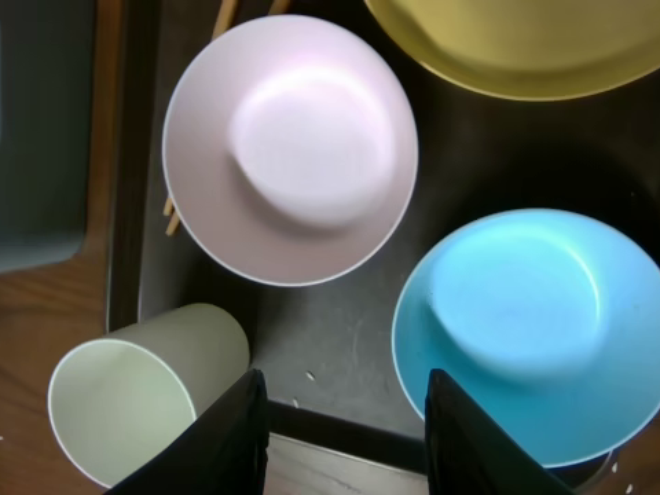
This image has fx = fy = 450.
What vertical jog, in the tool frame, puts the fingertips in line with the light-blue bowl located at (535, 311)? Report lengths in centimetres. It's 5.8 centimetres down.
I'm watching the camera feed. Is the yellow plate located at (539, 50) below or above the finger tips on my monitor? The yellow plate located at (539, 50) appears above the finger tips in the shot.
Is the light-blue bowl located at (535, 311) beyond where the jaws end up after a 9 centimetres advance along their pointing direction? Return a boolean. true
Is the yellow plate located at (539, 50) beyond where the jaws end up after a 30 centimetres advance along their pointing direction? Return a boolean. false
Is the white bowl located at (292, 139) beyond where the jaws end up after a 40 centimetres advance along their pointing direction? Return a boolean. false
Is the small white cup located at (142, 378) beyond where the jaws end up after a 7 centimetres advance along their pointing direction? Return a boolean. true
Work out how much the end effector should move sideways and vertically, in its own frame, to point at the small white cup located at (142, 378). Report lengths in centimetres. Move the gripper 10.4 centimetres left and 8.8 centimetres down.
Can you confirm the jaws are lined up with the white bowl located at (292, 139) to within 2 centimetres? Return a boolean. false
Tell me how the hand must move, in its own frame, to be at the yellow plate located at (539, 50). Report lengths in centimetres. Measured from the fingertips in the gripper's frame, the yellow plate located at (539, 50) lies 9.5 centimetres right, 6.8 centimetres up and 16.3 centimetres forward.
